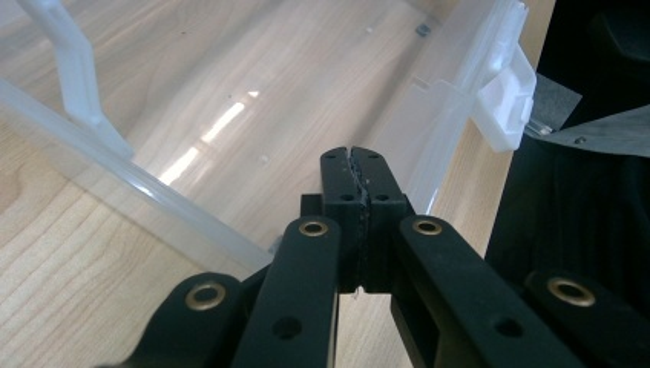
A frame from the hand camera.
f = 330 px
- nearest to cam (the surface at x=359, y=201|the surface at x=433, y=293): the surface at x=433, y=293
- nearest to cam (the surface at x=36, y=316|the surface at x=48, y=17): the surface at x=48, y=17
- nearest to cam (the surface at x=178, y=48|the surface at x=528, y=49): the surface at x=178, y=48
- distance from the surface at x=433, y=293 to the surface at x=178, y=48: 242 mm
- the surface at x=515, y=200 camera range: 325 mm
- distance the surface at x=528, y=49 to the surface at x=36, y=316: 442 mm
